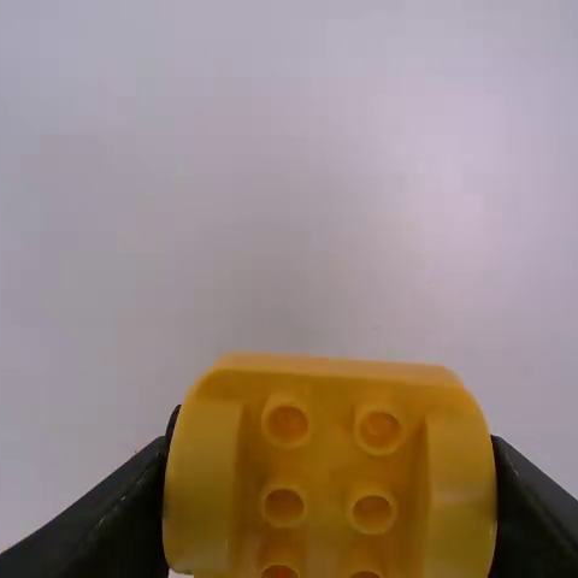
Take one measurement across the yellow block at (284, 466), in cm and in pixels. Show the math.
Physical size ≈ 5.5 cm
Edge pixels: (167, 466), (493, 466)
Apparent size = 493 − 167 = 326 px
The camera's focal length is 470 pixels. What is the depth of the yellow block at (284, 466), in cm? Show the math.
Distance = focal length × physical size ÷ apparent size = 470 × 5.5 ÷ 326 = 7.9 cm
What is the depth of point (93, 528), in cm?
6.2
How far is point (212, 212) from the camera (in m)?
0.228
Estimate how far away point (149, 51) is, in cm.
21.3
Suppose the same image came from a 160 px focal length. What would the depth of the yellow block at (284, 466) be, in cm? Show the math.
Distance = focal length × physical size ÷ apparent size = 160 × 5.5 ÷ 326 = 2.7 cm
